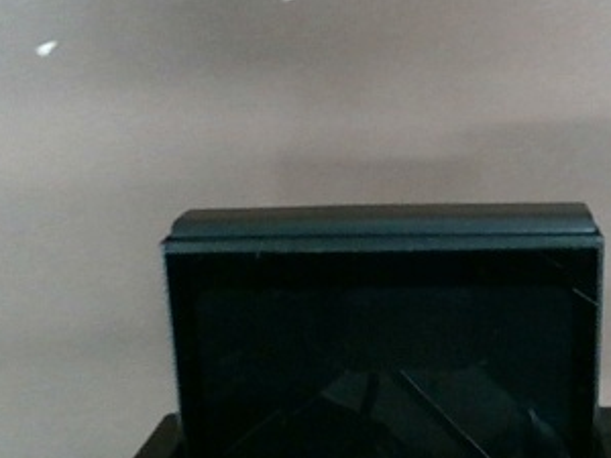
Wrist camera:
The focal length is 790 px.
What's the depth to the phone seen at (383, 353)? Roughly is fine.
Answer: 13cm
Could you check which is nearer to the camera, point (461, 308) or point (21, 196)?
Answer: Point (461, 308)
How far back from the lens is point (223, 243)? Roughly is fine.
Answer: 13cm
